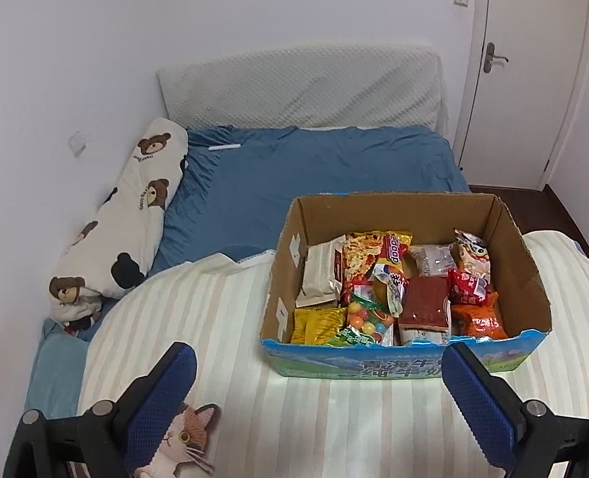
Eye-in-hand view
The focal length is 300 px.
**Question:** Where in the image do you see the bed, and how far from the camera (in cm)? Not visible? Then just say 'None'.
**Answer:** column 315, row 179, 129 cm

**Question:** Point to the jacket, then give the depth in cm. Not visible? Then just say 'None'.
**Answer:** None

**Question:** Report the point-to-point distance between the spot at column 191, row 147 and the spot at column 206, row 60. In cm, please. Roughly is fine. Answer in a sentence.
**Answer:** Between the spot at column 191, row 147 and the spot at column 206, row 60, the distance is 51 cm.

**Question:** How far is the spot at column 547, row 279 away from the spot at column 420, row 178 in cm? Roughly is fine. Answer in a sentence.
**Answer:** The direct distance between the spot at column 547, row 279 and the spot at column 420, row 178 works out to 96 cm.

